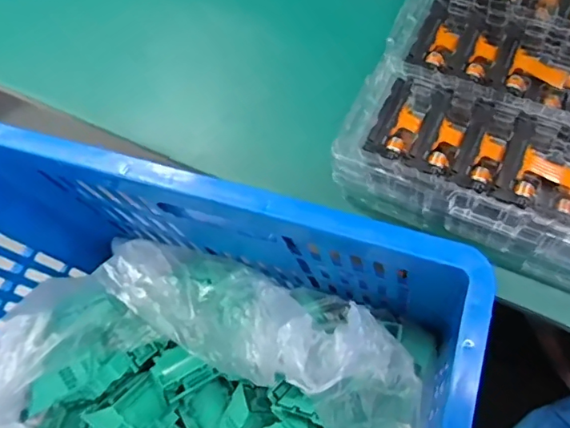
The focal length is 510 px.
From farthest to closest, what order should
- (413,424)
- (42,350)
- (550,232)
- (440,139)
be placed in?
(42,350), (413,424), (440,139), (550,232)

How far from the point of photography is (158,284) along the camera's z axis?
0.559 meters

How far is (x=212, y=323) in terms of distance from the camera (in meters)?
0.522

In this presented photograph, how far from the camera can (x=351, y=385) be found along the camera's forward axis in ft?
1.637

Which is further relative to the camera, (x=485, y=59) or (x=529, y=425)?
(x=529, y=425)

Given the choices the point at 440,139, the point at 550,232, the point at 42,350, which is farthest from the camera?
the point at 42,350

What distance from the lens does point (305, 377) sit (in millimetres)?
444

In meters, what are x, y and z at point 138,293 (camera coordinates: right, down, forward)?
(-0.137, 0.077, 0.554)

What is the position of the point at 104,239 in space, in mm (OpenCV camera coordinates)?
(-214, 28, 698)

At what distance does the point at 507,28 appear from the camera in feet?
1.237

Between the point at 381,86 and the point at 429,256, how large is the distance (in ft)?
0.467

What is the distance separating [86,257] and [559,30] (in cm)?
59.0

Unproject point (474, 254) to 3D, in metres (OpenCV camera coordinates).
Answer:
(0.136, 0.029, 0.346)

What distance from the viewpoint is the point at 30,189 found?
612 millimetres

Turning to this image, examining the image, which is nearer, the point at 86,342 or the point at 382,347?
the point at 382,347

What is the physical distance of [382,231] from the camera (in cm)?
37.9

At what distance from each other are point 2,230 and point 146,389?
23.7 centimetres

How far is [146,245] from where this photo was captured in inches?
22.92

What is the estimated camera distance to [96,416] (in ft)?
2.060

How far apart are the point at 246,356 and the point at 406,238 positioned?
0.650ft

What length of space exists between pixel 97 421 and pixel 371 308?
0.321 m

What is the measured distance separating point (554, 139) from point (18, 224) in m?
0.536

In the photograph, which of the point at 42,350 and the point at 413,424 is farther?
the point at 42,350
